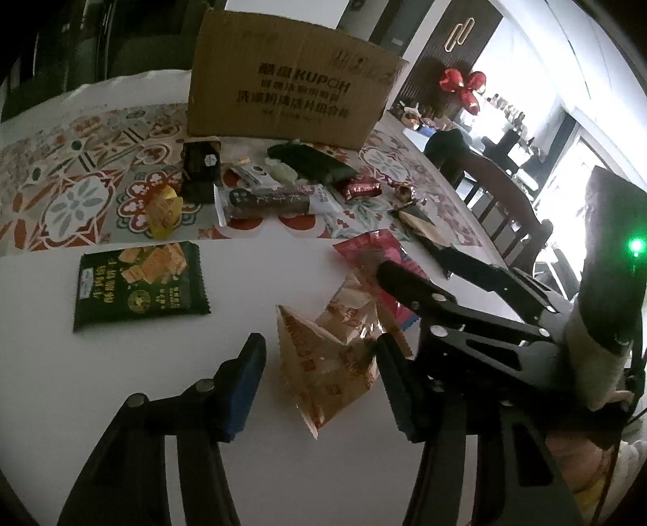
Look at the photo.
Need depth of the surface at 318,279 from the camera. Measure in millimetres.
171 mm.
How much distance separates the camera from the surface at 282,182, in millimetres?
209 mm.
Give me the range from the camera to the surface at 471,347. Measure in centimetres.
7.9 cm.
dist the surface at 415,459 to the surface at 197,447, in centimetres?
13.8 cm.
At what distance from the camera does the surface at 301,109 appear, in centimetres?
23.5 cm.
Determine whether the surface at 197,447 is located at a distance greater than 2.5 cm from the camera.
Yep.
